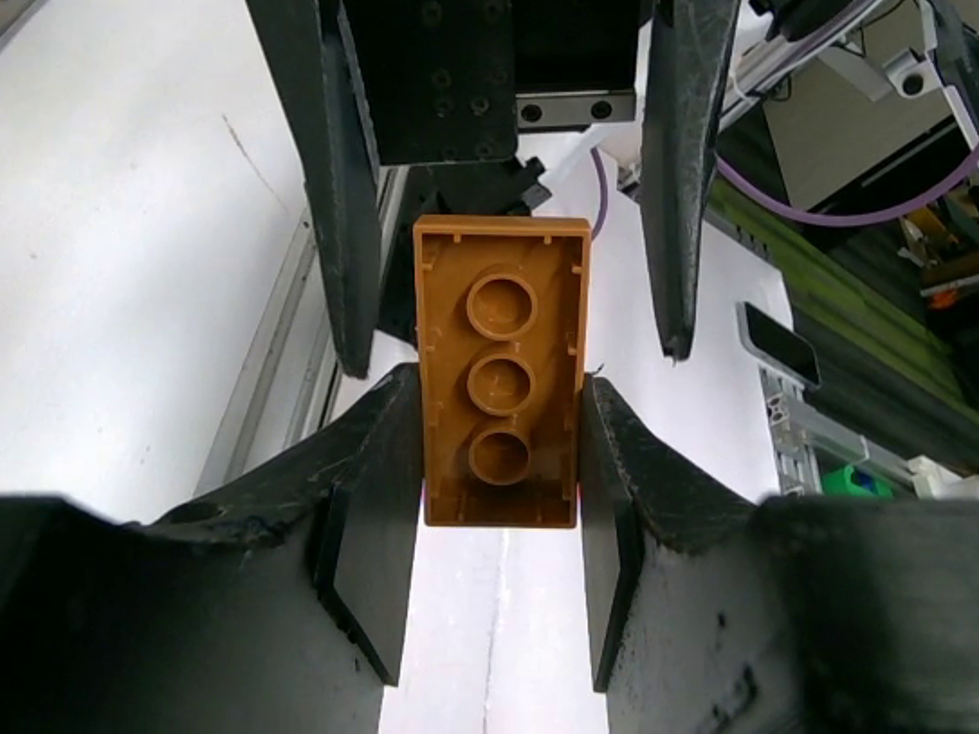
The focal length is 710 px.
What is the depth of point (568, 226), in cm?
12.7
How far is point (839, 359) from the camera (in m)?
3.019
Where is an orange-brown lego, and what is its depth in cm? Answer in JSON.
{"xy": [500, 282], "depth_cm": 13.2}
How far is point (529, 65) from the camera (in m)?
0.188
